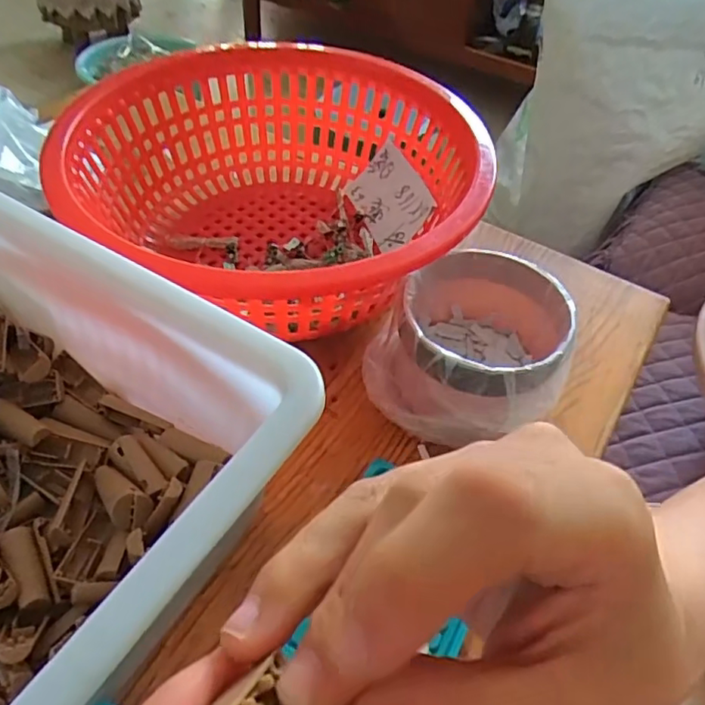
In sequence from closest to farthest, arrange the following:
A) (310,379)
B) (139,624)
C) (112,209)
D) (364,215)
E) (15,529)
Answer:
(139,624) → (310,379) → (15,529) → (112,209) → (364,215)

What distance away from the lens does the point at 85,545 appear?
1.078 feet

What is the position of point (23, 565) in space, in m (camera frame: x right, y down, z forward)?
(-0.175, 0.114, 0.318)

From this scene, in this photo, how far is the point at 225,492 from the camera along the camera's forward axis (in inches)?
10.06

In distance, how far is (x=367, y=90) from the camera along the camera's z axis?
1.798 ft

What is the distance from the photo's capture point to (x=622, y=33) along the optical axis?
71.2 centimetres

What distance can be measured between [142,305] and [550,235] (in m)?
0.77

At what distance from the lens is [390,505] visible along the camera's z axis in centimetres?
11.5

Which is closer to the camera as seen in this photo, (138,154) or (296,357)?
(296,357)

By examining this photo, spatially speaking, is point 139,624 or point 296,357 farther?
point 296,357

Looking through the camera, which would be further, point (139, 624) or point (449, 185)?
point (449, 185)

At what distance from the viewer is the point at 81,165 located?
0.45 m

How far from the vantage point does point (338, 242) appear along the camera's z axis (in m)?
0.52

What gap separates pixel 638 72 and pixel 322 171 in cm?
44.3

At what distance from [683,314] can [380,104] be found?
0.44m

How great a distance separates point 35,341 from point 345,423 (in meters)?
0.22

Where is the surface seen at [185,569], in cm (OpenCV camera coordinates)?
(-6.7, 8.7, 23.9)

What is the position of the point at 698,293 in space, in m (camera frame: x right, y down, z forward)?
(0.421, -0.072, 0.724)

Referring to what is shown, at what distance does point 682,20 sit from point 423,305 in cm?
54.9

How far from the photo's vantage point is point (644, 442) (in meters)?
0.56

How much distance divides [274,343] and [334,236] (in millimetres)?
227

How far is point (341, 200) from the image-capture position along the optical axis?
57.2 cm

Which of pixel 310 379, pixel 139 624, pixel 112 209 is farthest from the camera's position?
pixel 112 209
